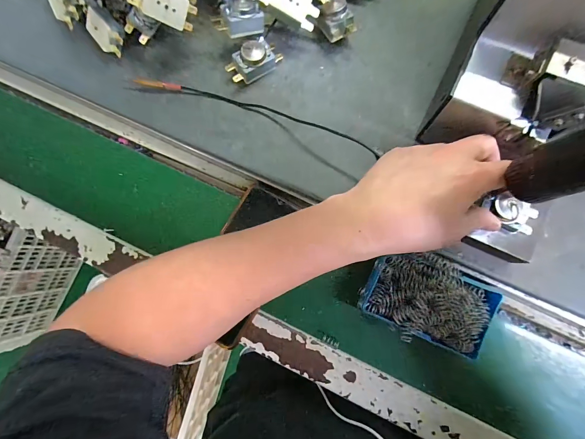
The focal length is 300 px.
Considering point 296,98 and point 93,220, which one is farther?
point 93,220

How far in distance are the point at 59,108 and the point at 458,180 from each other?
1.497 feet

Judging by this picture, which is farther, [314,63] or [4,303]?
[4,303]

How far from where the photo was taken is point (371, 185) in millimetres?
218

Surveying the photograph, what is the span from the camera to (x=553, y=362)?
1.019 feet

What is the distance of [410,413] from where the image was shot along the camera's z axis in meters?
0.297

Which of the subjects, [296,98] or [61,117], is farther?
[61,117]

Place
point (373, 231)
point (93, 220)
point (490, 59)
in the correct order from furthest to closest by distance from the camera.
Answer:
point (93, 220)
point (490, 59)
point (373, 231)

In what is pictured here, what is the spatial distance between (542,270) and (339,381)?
0.723ft

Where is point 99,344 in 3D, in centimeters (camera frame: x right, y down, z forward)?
(-12.3, 8.0, 19.1)

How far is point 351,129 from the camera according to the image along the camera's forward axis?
310 mm

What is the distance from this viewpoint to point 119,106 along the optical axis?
1.117 feet

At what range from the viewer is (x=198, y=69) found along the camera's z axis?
33.0 centimetres

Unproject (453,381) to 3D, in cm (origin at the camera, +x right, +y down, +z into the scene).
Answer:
(20.6, 20.6, 38.2)

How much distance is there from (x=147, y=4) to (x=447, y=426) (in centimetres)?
48.9

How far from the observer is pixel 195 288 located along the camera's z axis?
0.209 m

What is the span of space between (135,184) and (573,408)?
1.708 ft

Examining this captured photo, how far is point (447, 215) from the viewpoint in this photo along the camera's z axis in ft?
0.675

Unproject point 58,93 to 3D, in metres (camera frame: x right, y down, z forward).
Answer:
(-0.287, -0.155, 0.366)

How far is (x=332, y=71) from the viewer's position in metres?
0.318

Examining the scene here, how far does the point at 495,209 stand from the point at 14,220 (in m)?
0.508

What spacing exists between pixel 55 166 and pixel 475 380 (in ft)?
1.887

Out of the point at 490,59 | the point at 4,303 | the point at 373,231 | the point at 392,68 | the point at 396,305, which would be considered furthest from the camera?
the point at 4,303
